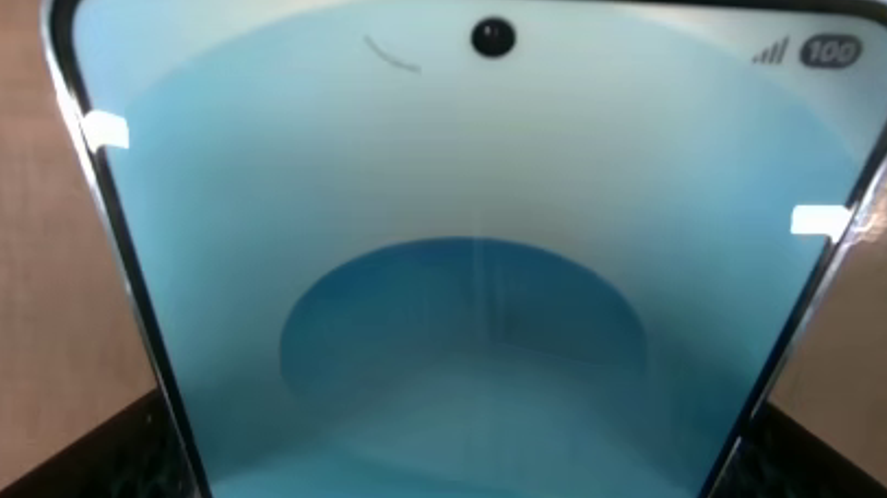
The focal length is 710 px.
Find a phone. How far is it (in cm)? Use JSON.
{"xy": [483, 167], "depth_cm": 6.1}
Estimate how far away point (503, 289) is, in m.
0.070
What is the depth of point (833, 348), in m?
0.092
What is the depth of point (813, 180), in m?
0.062
